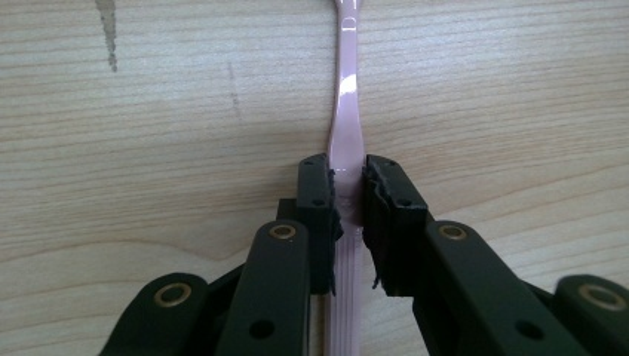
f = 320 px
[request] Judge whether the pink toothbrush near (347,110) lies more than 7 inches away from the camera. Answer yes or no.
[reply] No.
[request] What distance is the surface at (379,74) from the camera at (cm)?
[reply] 10.7 centimetres from the camera.
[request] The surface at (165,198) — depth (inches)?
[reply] Roughly 4.2 inches from the viewpoint.
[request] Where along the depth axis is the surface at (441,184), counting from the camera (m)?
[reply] About 0.114 metres from the camera.
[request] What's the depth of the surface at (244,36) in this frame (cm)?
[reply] Looks like 10.2 centimetres.
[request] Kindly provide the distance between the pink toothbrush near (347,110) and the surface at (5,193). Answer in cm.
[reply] About 11.1 centimetres.
